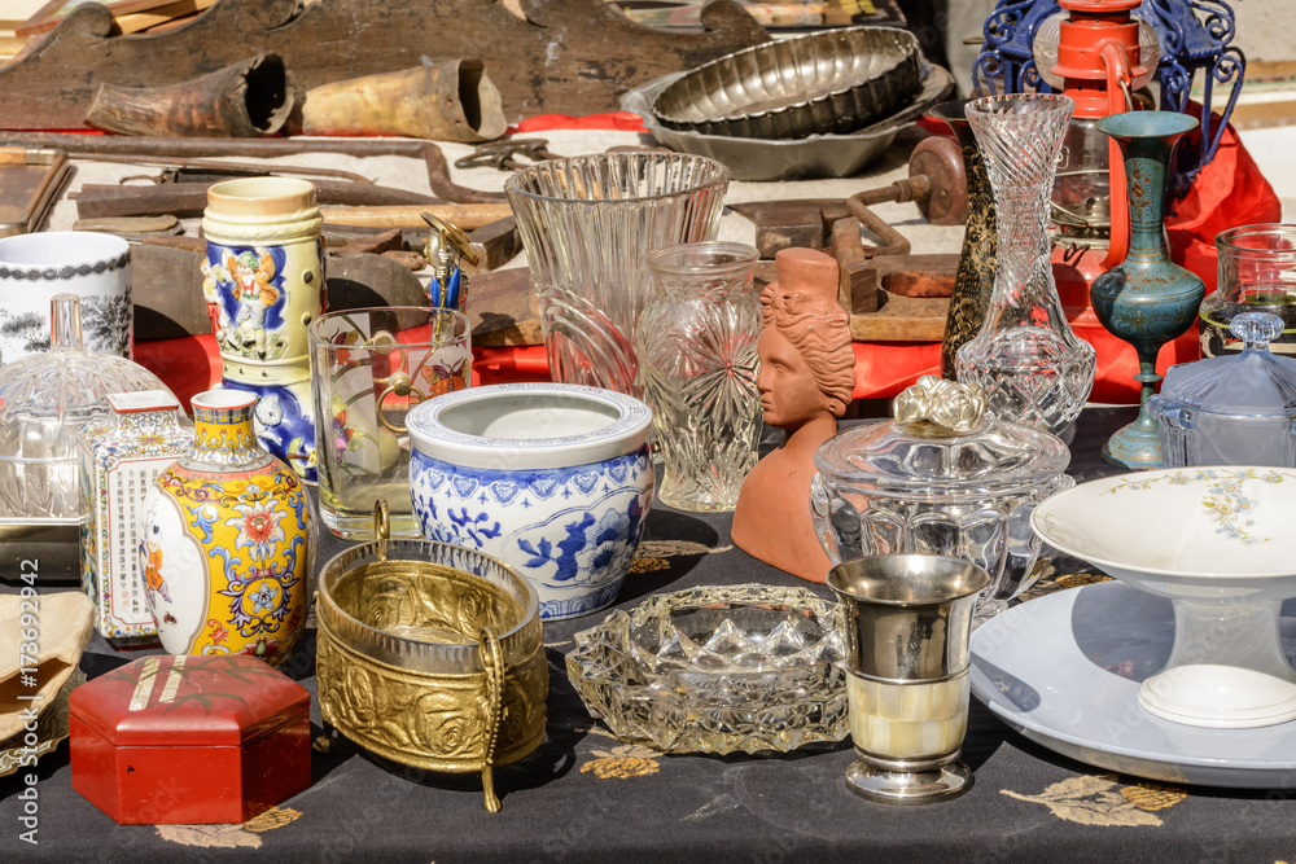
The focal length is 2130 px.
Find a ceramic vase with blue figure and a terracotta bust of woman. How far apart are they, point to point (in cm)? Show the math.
Ceramic vase with blue figure: pixel (1146, 272), depth ≈ 131.8 cm
Terracotta bust of woman: pixel (797, 409), depth ≈ 120.0 cm
Gap across the image ≈ 24.0 cm
Depth gap = 131.8 - 120.0 = 11.8 cm
Total distance = √(gap across the image² + depth gap²) = √(24.0² + 11.8²) = 26.7 cm
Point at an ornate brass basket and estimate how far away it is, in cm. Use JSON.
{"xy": [430, 654], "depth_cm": 99.4}
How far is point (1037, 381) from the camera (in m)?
1.313
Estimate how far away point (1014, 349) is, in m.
1.318
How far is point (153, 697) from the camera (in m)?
0.994
